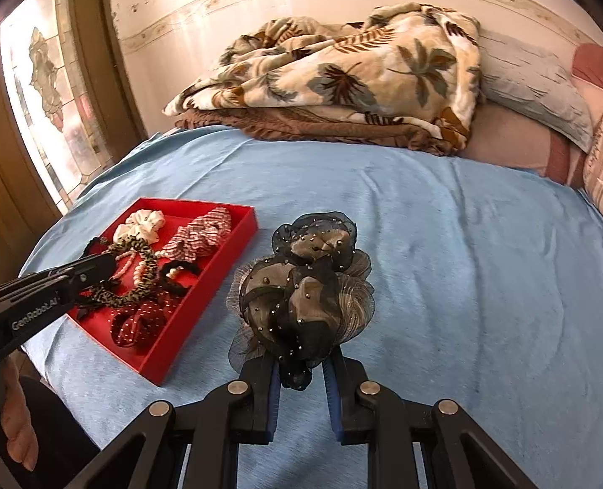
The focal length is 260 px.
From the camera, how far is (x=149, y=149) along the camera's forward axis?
629mm

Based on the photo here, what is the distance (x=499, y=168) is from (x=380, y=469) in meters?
0.636

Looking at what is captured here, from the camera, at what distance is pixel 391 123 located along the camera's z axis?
496mm

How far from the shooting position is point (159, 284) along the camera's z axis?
0.234 metres

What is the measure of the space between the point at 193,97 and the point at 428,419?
2.925ft

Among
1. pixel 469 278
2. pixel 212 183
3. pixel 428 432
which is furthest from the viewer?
pixel 212 183

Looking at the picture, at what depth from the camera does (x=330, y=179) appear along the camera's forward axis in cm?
42.0

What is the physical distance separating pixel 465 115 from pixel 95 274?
63.1 cm

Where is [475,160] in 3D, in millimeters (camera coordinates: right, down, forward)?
(411, -211, 487)

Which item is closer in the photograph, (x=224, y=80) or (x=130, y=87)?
(x=224, y=80)

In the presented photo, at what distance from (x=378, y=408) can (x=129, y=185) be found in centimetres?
66.8

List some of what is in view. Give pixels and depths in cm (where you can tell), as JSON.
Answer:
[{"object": "dark beaded organza scrunchie", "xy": [304, 283]}, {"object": "red dotted ribbon", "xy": [144, 321], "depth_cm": 19.5}, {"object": "leopard scrunchie", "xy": [144, 275], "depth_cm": 23.5}, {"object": "tray", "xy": [203, 304], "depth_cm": 24.4}]

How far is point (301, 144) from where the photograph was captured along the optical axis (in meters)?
0.562

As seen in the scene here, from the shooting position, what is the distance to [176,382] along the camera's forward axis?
0.188 m

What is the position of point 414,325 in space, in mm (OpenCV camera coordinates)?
(105, 73, 214)

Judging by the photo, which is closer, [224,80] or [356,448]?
[356,448]

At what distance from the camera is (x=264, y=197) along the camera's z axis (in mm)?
398

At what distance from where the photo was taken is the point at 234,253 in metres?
0.292
